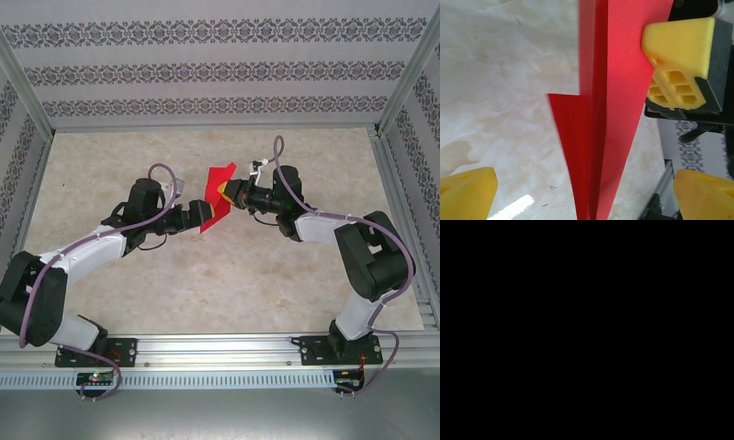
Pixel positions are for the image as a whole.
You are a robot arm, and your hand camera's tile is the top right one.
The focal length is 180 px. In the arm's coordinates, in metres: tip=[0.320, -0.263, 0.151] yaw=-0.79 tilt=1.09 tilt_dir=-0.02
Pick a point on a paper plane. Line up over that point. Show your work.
Paper plane: at (610, 115)
Going straight down, the gripper lands at: (585, 177)
Gap right in the picture ≈ -0.009 m, after correcting for the viewing angle (in raw pixels, the point is right of the landing spot)
Gap up in the picture ≈ 0.029 m
Picture right, in the arm's axes = (cos(yaw), sin(yaw)) = (cos(-0.79), sin(-0.79)) = (0.704, -0.710)
Picture up, in the arm's axes = (-sin(yaw), cos(yaw)) = (0.710, 0.704)
Move = gap right · picture right + gap up · picture up = -0.009 · (0.704, -0.710) + 0.029 · (0.710, 0.704) = (0.014, 0.027) m
New position = tip + move = (0.320, -0.263) + (0.014, 0.027) = (0.334, -0.236) m
Distance to move = √(0.014² + 0.027²) = 0.030 m
Lined up before the move (within 0.02 m)? 0.030 ≥ 0.02, so no
